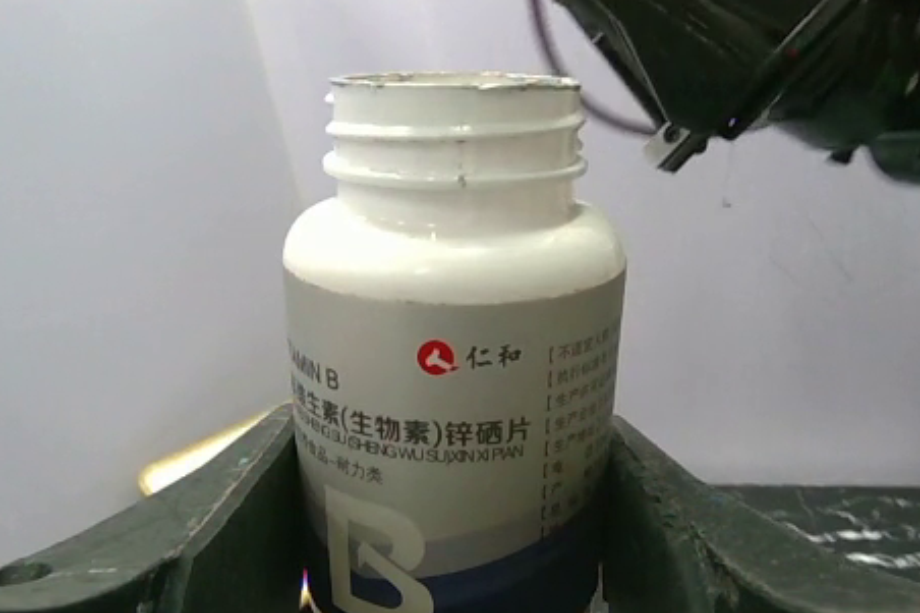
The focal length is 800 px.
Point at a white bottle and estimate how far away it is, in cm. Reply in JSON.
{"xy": [452, 288], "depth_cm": 10.0}
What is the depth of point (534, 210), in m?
0.10
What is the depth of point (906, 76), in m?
0.29
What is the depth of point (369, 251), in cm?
10.4
